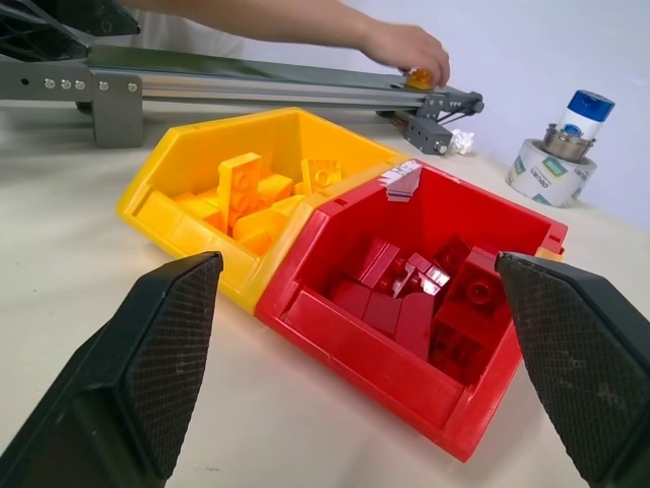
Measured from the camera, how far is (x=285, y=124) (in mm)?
332

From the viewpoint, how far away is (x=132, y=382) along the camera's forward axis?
59mm

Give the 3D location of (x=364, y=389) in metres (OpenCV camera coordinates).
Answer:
(0.019, 0.064, 0.179)

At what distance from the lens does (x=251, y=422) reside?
17.9 cm

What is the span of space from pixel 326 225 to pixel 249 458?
0.111 metres

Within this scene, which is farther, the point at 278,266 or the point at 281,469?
the point at 278,266

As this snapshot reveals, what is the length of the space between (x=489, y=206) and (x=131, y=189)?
0.236 meters

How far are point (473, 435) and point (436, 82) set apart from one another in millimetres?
575

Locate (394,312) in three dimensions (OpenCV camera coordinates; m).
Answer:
(0.039, 0.036, 0.216)

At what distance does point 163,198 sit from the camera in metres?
0.241

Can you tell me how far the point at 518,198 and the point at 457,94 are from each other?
0.754ft

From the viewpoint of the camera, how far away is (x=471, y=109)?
26.58 inches

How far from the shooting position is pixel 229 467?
0.161 meters

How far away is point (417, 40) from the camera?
0.576 m

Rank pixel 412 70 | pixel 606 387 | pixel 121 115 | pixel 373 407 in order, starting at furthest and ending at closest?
pixel 412 70 → pixel 121 115 → pixel 373 407 → pixel 606 387

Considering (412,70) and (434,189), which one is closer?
(434,189)

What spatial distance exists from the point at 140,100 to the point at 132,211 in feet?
0.550

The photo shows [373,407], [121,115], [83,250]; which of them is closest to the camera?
[373,407]

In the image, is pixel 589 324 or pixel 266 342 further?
pixel 266 342

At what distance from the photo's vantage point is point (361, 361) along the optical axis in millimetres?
181

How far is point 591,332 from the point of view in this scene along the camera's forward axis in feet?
0.221

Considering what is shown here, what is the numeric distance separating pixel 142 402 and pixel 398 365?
133mm

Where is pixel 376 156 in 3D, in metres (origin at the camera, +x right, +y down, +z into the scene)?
(0.042, -0.070, 0.313)
